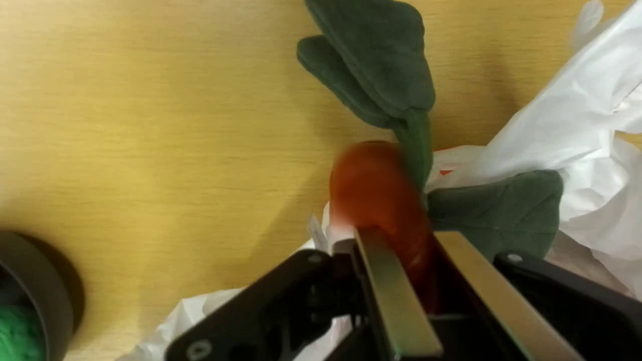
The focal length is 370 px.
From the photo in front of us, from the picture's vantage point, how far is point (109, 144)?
29.7 cm

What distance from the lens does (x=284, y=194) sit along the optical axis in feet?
1.007

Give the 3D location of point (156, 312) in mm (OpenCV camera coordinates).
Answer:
(-146, 115, 324)

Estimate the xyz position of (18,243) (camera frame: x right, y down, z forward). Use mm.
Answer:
(-230, 46, 279)

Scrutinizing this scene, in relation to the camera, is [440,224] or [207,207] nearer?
[440,224]

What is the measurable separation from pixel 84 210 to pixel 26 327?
0.094 metres

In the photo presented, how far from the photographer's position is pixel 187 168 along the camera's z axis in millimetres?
302

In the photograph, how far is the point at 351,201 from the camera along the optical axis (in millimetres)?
137

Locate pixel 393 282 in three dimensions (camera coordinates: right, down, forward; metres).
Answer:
(0.019, 0.027, 0.099)

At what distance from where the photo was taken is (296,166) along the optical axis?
30.3 centimetres

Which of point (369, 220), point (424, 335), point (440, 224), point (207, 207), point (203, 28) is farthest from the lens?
point (207, 207)

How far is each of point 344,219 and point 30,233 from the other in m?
0.308

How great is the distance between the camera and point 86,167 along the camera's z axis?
300 mm

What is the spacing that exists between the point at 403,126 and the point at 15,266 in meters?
0.279

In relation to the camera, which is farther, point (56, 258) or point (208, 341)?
point (56, 258)

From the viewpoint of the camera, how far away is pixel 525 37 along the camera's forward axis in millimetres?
285

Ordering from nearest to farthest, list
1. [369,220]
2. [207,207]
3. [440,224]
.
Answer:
[369,220]
[440,224]
[207,207]

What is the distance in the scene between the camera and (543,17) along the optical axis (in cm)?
28.3

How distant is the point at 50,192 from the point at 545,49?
1.357ft

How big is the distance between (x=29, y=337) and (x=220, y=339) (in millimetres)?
287

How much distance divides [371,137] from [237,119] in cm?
10.8

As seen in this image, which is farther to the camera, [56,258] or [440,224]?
[56,258]

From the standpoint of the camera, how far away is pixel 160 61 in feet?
0.938
